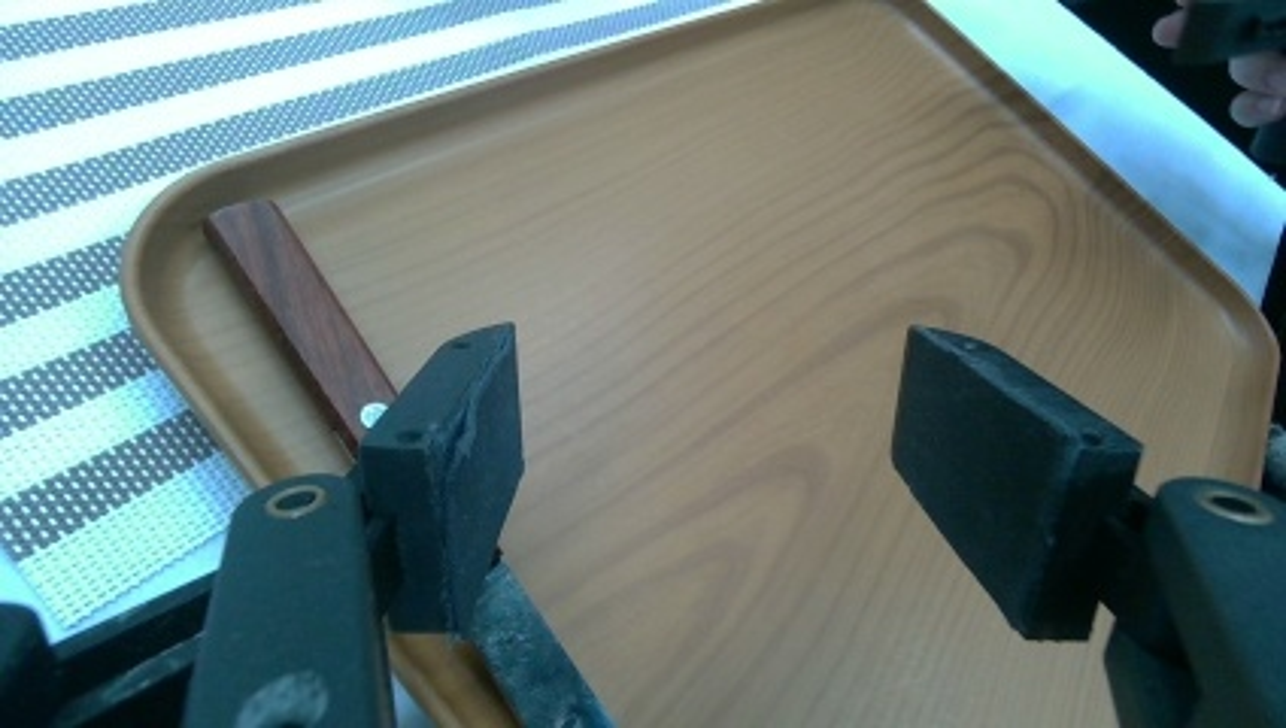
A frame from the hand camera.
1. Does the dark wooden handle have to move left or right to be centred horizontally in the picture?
Right
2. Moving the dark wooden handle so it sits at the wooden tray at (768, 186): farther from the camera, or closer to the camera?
Farther
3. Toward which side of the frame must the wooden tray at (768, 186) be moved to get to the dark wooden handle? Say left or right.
Left
